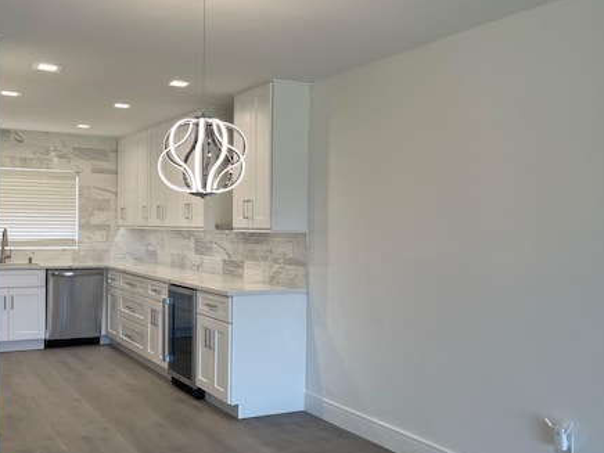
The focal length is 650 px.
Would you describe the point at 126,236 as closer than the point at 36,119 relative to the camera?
No

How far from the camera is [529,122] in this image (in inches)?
126

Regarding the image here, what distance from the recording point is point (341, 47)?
12.6 ft

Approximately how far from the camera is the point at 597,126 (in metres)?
2.90

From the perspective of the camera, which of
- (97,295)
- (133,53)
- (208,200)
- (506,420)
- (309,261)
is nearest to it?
(506,420)

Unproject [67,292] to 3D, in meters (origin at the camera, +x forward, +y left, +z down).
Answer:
(6.75, 2.50, 0.71)

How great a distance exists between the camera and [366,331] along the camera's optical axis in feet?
13.8

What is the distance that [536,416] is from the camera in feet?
10.3

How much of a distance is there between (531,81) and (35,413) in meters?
3.82

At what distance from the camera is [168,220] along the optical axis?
636cm

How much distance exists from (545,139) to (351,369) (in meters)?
2.00

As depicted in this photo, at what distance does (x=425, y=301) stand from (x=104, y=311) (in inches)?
171

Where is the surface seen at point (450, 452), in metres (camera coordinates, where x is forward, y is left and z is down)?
(3.59, -0.81, 1.23)

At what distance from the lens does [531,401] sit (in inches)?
125

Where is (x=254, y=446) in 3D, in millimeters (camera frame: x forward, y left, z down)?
(3972, 295, 1354)

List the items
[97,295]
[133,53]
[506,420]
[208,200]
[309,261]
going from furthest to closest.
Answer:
1. [97,295]
2. [208,200]
3. [309,261]
4. [133,53]
5. [506,420]

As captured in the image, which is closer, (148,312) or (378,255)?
(378,255)

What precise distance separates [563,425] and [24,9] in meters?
3.19

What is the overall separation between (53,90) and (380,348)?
3.17 metres

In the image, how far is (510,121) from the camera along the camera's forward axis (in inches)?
129

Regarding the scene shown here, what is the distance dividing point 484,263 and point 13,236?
5683 millimetres

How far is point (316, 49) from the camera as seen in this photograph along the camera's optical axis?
386cm

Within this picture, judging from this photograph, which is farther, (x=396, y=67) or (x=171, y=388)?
(x=171, y=388)
